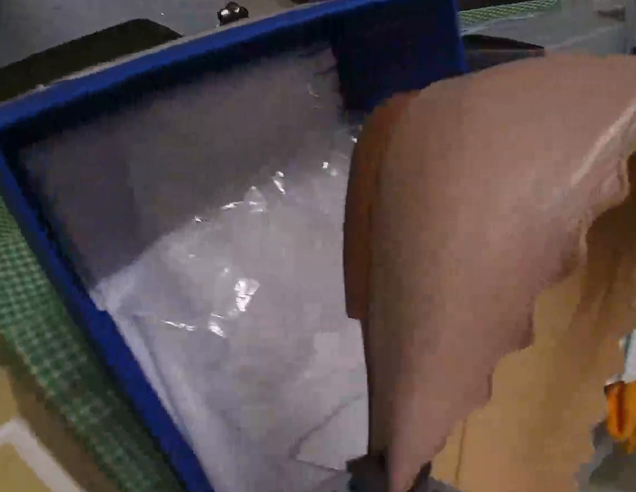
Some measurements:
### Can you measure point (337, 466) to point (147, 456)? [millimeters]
Approx. 114 mm.

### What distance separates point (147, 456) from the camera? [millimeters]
Approx. 271 mm.

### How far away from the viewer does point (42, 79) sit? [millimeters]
Approx. 974 mm.

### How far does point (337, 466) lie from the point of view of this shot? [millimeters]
Approx. 321 mm.

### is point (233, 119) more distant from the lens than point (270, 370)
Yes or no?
No.

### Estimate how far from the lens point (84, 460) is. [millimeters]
Approx. 177 mm.

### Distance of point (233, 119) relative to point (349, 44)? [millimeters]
Approx. 67 mm.

